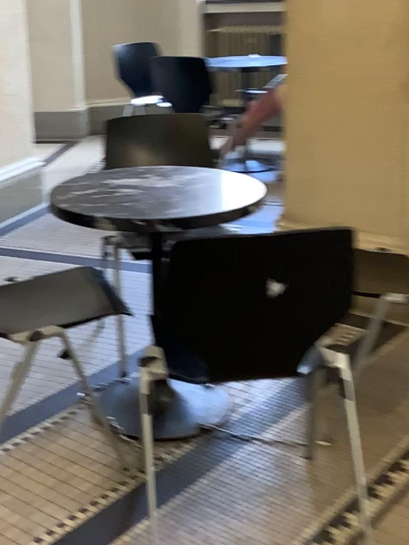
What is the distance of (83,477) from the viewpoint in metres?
2.56

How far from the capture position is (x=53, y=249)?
15.0 ft

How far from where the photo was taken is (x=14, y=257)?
4421 mm

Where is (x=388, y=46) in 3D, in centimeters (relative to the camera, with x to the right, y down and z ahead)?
(68, -84, 340)

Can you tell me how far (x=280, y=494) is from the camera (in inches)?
97.5

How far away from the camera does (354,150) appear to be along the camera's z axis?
11.9 ft

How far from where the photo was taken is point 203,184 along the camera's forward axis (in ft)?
9.08

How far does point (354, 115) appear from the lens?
357cm

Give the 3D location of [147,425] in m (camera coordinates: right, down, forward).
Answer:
(-0.15, 0.39, 2.38)

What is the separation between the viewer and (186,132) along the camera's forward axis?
3436mm

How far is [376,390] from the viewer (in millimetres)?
3043

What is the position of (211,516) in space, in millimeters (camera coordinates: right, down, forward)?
(17, 617, 2393)
